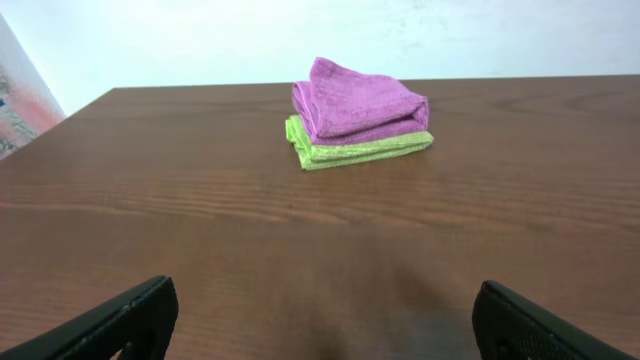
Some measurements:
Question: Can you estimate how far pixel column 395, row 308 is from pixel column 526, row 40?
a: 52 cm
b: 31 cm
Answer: a: 52 cm

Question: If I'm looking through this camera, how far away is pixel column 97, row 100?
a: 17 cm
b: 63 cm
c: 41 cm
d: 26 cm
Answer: b: 63 cm

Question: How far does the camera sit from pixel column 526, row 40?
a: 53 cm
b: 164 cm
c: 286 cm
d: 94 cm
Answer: a: 53 cm

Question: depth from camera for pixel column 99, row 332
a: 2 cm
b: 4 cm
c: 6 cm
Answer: c: 6 cm

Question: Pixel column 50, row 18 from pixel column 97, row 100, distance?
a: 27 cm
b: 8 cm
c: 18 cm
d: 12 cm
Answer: c: 18 cm

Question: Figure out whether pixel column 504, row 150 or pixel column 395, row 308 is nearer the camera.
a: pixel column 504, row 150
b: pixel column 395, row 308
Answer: b: pixel column 395, row 308

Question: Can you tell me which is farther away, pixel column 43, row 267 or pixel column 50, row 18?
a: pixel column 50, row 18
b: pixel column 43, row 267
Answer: a: pixel column 50, row 18

